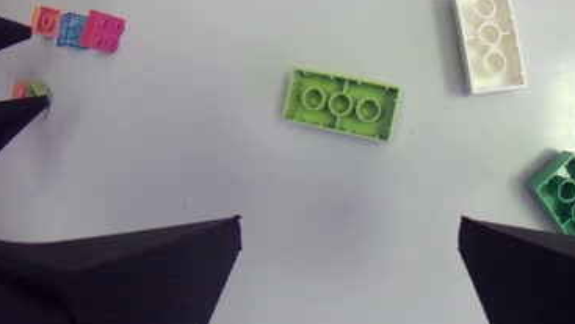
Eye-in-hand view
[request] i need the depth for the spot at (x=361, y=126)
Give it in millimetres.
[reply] I'd estimate 197 mm.
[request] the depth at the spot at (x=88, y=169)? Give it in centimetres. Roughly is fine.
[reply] Estimated at 31 cm.
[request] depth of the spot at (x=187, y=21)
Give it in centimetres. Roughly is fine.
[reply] Around 25 cm.
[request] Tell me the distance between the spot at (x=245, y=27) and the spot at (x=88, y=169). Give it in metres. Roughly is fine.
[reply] Straight line: 0.21 m.
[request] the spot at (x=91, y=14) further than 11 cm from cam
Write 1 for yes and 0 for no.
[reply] 1
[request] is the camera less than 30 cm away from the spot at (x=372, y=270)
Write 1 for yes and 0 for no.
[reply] 1
